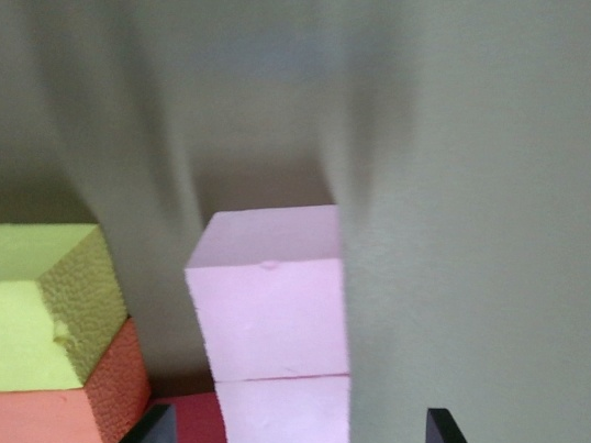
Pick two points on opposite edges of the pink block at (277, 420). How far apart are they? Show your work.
Real size ≈ 5.7 cm
Edges: (226, 423), (348, 418)
Size in the image = √((348 − 226)² + (423 − 418)²) = 122 px
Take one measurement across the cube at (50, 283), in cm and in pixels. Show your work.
Real size ≈ 7.8 cm
Edges: (50, 225), (50, 388)
Size in the image = 388 − 225 = 163 px
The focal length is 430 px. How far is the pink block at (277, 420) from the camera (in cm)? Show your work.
Distance = focal length × real size ÷ size in the image = 430 × 5.7 ÷ 122 = 20.1 cm
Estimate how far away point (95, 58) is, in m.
0.179
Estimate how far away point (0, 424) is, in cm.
20.2
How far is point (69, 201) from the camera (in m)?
0.209
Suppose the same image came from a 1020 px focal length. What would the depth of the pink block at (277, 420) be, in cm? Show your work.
Distance = focal length × real size ÷ size in the image = 1020 × 5.7 ÷ 122 = 47.7 cm
